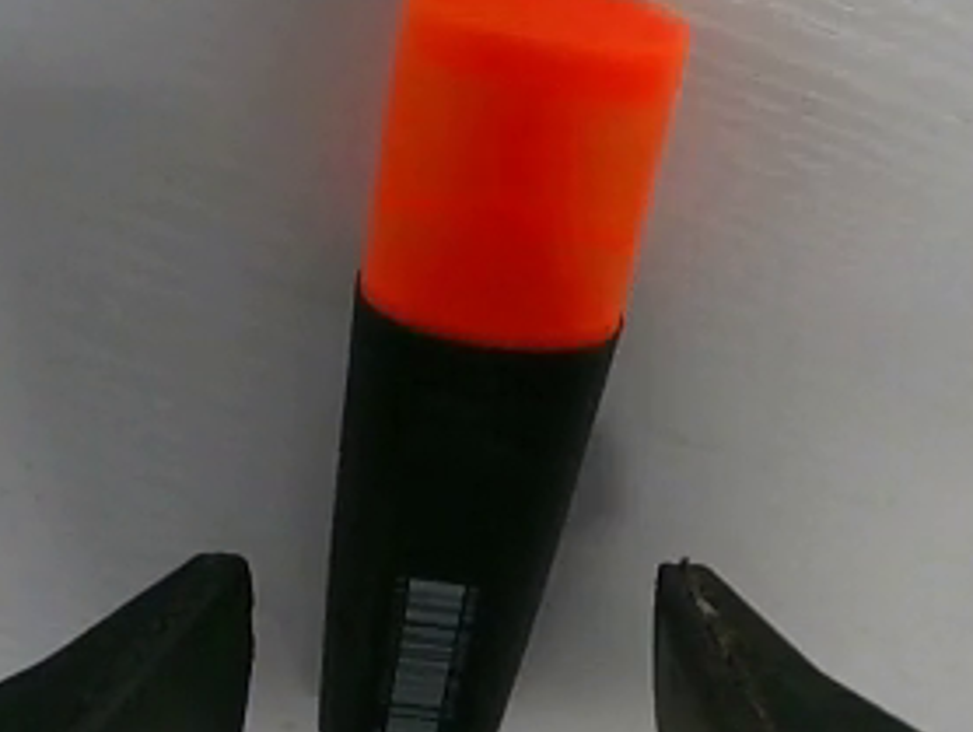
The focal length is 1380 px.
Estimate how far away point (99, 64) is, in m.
0.137
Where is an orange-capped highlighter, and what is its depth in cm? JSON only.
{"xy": [533, 89], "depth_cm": 12.1}
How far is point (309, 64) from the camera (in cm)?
13.7
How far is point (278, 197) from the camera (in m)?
0.146
